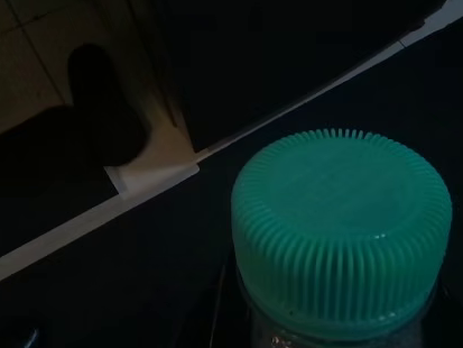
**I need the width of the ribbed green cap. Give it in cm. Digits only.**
3.2

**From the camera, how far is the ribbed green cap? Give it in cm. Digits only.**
6.1

